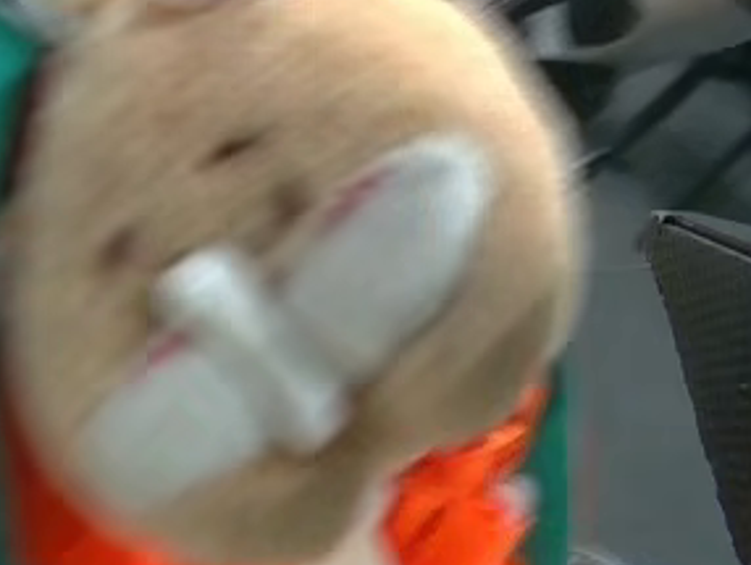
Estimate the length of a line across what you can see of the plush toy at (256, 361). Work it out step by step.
Real span ≈ 6.8 cm
Edge pixels: (6, 361), (550, 361)
Span in the image = 550 − 6 = 544 px
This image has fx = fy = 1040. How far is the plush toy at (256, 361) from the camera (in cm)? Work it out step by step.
Distance = focal length × real span / span in the image = 1040 × 6.8 / 544 = 13.0 cm
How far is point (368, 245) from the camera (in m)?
0.12
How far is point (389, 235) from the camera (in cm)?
12.1
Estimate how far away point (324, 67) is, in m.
0.13
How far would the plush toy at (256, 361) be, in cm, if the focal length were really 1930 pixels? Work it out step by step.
Distance = focal length × real span / span in the image = 1930 × 6.8 / 544 = 24.1 cm
